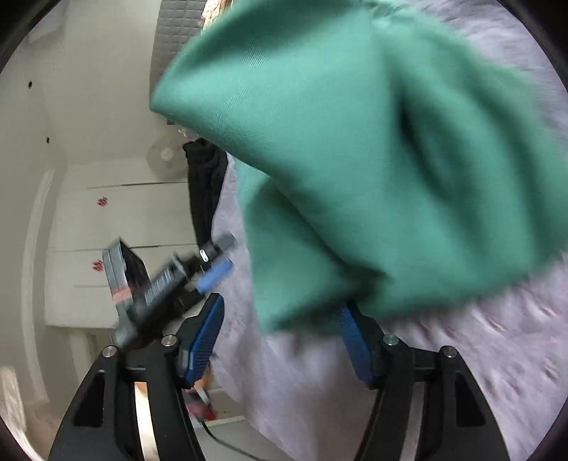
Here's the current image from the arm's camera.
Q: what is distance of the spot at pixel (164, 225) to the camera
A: 2.04 metres.
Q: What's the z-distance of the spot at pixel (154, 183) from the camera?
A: 2.12 metres.
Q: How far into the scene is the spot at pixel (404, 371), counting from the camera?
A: 0.06 metres.
